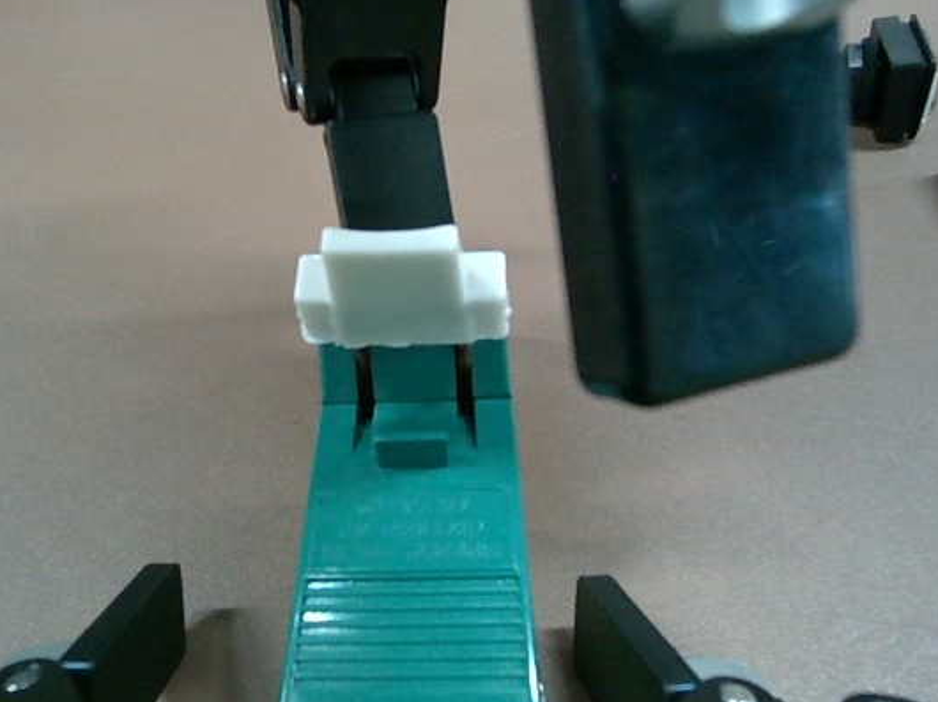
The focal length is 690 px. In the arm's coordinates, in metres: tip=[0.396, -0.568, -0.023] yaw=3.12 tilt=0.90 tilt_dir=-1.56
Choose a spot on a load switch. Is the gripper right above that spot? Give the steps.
Load switch: pixel (406, 607)
Going straight down, the gripper lands at: (383, 606)
Error right in the picture ≈ 0.009 m
Error up in the picture ≈ -0.020 m
Picture right, in the arm's axes = (cos(yaw), sin(yaw)) = (cos(3.12), sin(3.12)) = (-1.000, 0.022)
Picture up, in the arm's axes = (-sin(yaw), cos(yaw)) = (-0.022, -1.000)
Move = error right · picture right + error up · picture up = 0.009 · (-1.000, 0.022) + (-0.020) · (-0.022, -1.000) = (-0.009, 0.020) m
Target = tip + move = (0.396, -0.568) + (-0.009, 0.020) = (0.387, -0.548) m
Distance to move = √((-0.009)² + 0.020²) = 0.022 m
Lined up (within 0.02 m)? 0.022 ≥ 0.02, so no
